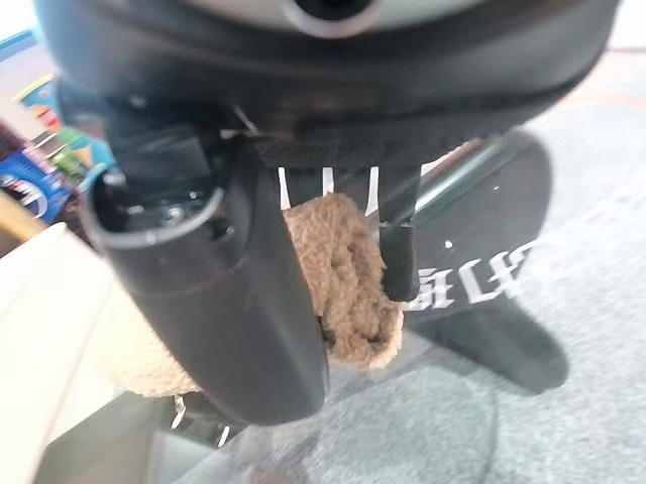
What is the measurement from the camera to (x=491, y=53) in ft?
0.147

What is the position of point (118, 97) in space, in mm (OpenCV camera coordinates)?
(-33, -25, 50)

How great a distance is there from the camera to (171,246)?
55 mm

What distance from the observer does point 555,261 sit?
0.628 feet

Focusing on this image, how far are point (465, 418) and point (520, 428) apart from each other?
6.6 cm

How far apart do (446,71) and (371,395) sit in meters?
0.537

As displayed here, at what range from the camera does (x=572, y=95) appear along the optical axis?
0.258 metres

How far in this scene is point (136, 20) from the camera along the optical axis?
40 mm

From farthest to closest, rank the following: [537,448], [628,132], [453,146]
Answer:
[537,448]
[628,132]
[453,146]

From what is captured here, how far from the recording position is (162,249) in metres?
0.055

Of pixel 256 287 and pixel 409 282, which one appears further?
pixel 409 282

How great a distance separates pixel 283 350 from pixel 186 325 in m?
0.025

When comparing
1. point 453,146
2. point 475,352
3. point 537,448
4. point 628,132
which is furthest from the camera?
point 475,352

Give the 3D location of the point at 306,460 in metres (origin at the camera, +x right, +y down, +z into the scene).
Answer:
(-0.024, 0.331, 0.487)

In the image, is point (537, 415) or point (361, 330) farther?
point (537, 415)

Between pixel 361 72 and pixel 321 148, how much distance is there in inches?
0.80

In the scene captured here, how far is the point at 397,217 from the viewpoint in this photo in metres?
0.107

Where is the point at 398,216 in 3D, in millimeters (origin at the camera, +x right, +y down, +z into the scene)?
(27, -13, 107)

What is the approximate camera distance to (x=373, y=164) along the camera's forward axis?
0.246 feet

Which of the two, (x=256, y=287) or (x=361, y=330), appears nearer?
(x=256, y=287)

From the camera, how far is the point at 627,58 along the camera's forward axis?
0.841ft

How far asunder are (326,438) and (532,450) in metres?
0.286
